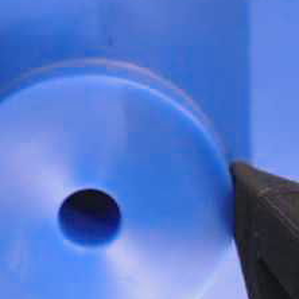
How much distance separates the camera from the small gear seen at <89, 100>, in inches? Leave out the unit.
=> 6.1
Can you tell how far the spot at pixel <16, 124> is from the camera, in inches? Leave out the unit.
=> 6.1
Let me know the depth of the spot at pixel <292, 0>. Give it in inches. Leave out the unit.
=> 6.3
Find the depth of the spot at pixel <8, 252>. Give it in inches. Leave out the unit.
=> 6.4
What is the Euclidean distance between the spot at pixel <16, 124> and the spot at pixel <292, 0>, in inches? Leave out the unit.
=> 2.2
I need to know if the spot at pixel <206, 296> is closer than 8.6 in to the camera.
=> yes
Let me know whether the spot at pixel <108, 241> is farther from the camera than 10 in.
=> no
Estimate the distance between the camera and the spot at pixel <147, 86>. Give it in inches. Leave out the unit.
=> 6.1
